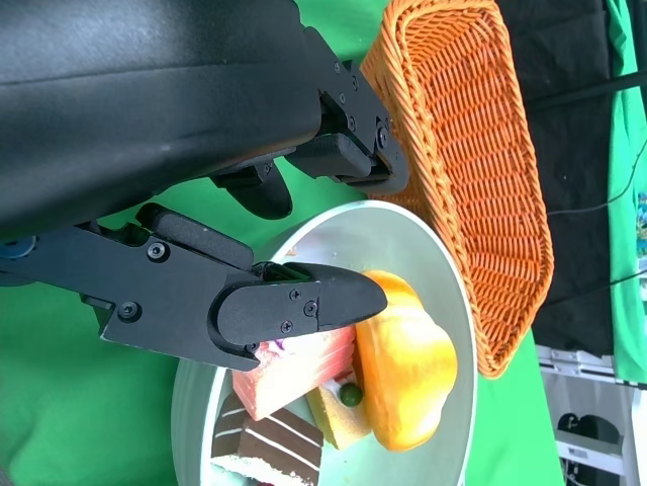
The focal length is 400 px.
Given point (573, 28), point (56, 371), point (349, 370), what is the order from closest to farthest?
1. point (56, 371)
2. point (349, 370)
3. point (573, 28)

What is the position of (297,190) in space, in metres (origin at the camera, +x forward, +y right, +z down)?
(0.290, -0.024, -0.039)

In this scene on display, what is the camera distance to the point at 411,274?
275 mm

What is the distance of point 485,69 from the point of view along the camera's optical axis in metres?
0.374

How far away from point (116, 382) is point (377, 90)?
0.790ft

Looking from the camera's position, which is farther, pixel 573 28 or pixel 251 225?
pixel 573 28

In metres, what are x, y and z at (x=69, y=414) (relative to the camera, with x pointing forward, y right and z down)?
(0.184, -0.123, 0.080)

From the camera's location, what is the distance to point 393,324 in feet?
0.707

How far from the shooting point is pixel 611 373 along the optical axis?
3.023ft

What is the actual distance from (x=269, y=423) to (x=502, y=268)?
317 millimetres

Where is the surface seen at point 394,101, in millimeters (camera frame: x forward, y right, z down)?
(255, 42, -92)

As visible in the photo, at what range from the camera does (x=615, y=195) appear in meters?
0.780

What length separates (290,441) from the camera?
0.731 ft

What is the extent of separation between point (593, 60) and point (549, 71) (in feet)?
0.237

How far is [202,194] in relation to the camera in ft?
0.782

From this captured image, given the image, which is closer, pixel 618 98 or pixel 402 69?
pixel 402 69

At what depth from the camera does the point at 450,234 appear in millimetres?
278

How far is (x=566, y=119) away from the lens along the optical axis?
30.49 inches

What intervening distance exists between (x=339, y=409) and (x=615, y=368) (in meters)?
0.954

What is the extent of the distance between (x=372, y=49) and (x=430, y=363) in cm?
21.2

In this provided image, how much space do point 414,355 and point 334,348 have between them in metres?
0.045

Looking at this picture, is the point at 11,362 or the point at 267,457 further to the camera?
the point at 267,457

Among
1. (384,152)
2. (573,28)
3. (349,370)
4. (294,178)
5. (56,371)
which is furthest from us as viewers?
(573,28)
